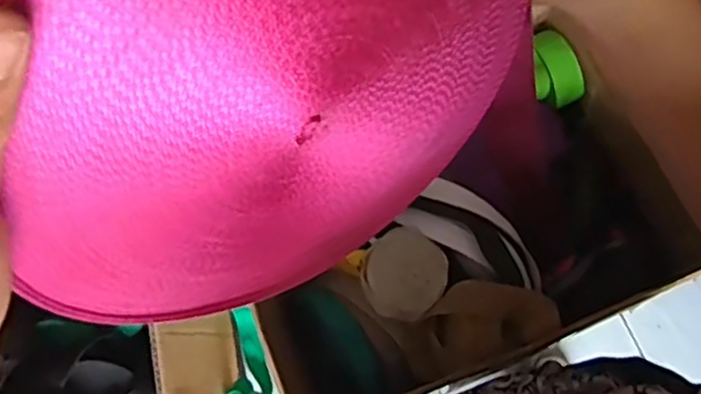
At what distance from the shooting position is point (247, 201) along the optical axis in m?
0.237

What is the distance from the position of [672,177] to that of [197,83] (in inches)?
9.71

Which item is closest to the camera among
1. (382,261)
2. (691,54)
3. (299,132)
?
(299,132)

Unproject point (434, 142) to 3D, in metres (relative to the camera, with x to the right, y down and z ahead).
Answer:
(0.036, -0.024, 0.277)

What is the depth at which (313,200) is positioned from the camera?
0.849 ft

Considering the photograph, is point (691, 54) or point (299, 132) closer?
point (299, 132)

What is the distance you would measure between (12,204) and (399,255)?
0.556m

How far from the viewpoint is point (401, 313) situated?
0.680m

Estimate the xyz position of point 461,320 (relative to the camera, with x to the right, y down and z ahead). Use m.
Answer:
(0.114, 0.122, 0.681)

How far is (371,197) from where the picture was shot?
28.0cm

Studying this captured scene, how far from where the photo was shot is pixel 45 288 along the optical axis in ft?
0.728

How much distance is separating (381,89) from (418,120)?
0.033 meters

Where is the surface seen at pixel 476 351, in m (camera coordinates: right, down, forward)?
(0.128, 0.150, 0.674)

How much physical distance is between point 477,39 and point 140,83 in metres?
0.124

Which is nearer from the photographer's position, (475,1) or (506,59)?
(475,1)

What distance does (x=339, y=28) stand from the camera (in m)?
0.197

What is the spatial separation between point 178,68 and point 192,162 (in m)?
0.036

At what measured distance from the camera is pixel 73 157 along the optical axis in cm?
18.6

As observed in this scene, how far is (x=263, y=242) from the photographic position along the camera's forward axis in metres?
0.262

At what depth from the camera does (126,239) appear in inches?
8.72

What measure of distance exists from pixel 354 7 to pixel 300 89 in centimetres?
3.2

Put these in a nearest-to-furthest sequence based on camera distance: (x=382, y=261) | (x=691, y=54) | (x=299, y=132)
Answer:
(x=299, y=132)
(x=691, y=54)
(x=382, y=261)
